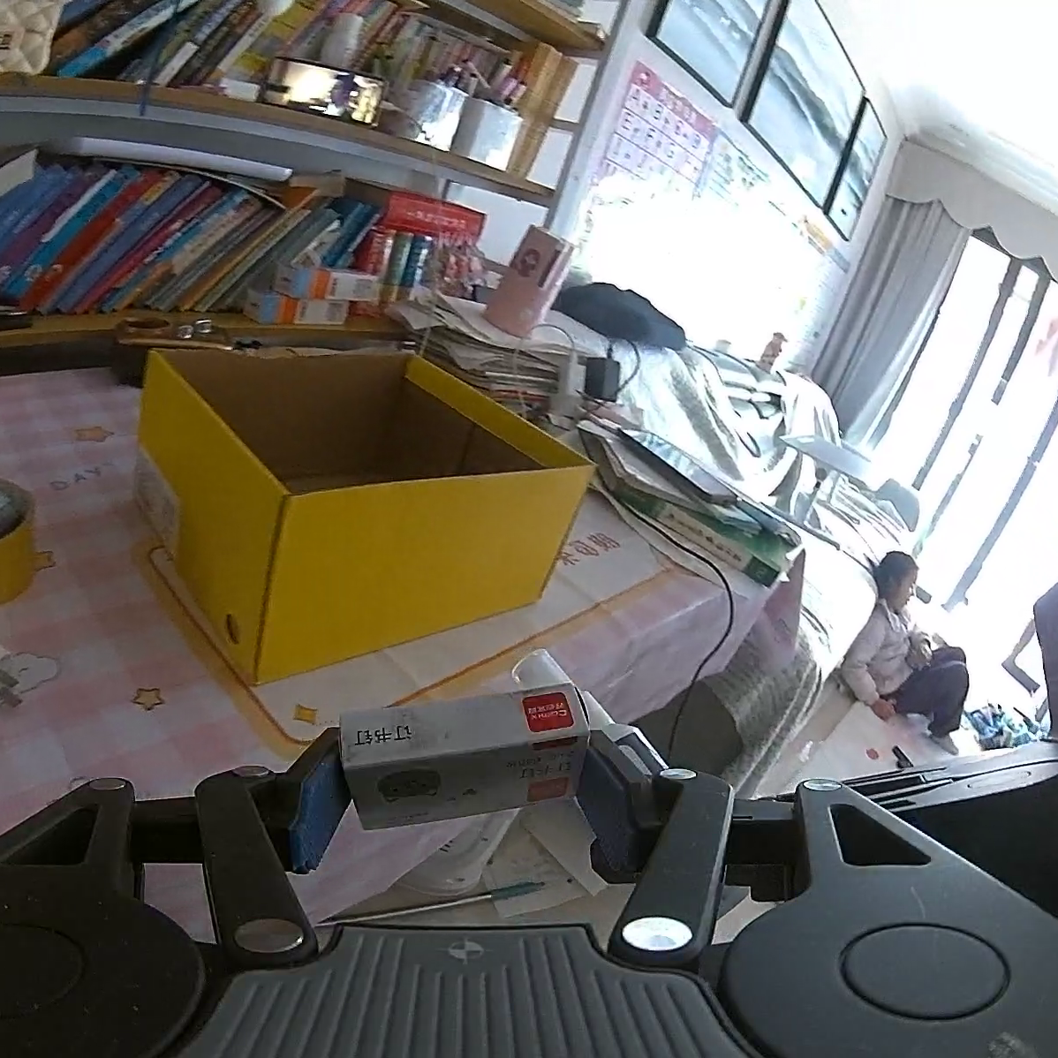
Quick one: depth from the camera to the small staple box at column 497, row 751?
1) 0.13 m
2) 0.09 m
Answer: 1)
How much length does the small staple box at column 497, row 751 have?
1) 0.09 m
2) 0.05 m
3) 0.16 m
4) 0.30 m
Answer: 2)
